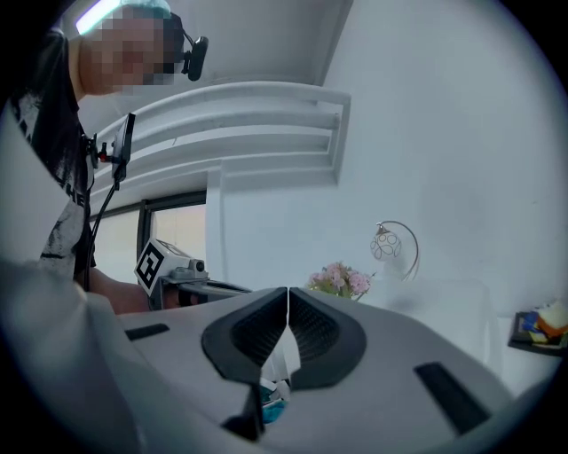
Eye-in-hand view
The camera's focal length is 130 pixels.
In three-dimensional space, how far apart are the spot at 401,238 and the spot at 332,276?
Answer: 423 millimeters
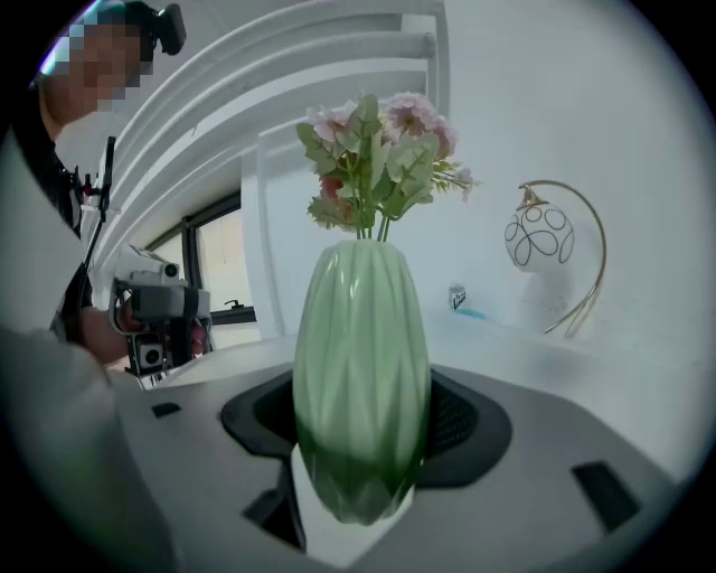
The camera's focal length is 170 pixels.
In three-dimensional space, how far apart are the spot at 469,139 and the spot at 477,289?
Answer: 597 millimeters
